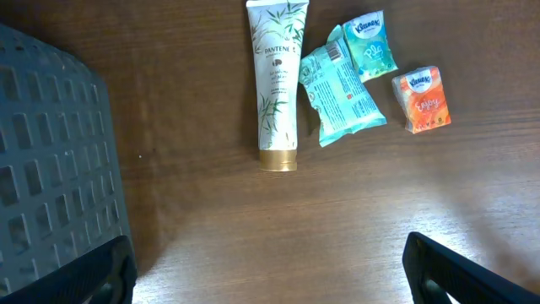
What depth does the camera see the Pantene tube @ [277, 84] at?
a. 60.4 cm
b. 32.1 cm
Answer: b
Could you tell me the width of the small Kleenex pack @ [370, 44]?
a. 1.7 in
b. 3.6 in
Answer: a
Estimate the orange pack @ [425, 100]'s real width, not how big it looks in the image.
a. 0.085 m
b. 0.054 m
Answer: b
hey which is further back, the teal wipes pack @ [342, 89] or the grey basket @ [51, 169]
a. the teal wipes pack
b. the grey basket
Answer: a
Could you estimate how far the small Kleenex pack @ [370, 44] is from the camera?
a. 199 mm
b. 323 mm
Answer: b
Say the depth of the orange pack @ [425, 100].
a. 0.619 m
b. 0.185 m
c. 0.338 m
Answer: c
